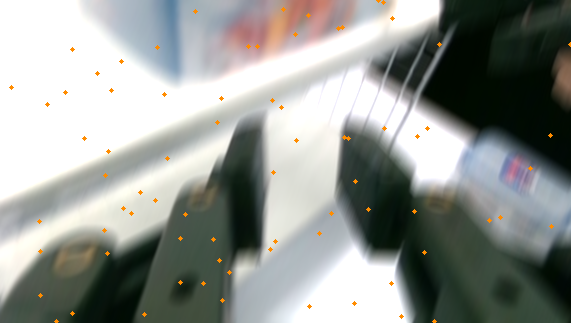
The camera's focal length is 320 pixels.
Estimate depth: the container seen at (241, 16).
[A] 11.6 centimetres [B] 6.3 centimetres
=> A
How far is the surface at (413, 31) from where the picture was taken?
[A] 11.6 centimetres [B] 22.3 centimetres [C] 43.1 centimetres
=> B
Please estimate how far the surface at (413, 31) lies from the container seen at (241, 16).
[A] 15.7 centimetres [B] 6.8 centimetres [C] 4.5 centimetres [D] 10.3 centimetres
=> A
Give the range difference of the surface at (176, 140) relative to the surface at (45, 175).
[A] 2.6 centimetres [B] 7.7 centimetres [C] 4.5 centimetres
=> A
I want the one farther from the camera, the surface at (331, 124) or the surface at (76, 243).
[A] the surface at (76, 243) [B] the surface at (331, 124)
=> B
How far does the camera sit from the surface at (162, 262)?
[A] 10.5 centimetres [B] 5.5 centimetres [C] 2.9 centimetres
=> B
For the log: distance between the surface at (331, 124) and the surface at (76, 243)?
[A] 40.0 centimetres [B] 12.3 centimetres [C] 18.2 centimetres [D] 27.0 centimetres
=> A
